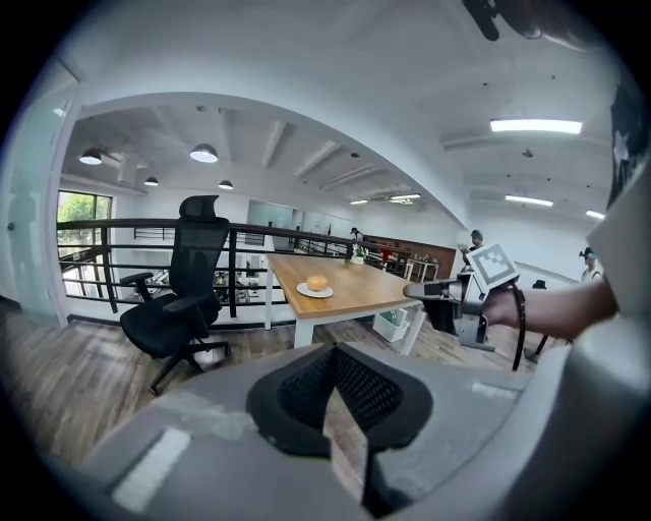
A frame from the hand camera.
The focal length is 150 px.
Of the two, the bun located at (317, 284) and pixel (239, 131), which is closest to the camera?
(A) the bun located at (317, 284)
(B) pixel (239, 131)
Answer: (A) the bun located at (317, 284)
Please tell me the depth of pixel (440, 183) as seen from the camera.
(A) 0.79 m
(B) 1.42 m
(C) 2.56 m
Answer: (C) 2.56 m
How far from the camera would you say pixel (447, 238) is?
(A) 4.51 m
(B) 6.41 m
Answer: (A) 4.51 m
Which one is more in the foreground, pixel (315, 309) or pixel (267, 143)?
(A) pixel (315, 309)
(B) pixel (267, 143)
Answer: (A) pixel (315, 309)
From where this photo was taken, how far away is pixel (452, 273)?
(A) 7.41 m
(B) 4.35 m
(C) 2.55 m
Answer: (B) 4.35 m
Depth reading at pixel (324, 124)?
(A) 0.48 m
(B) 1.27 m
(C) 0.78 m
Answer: (B) 1.27 m
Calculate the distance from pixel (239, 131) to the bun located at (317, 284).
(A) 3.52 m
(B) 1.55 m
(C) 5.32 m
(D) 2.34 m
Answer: (C) 5.32 m
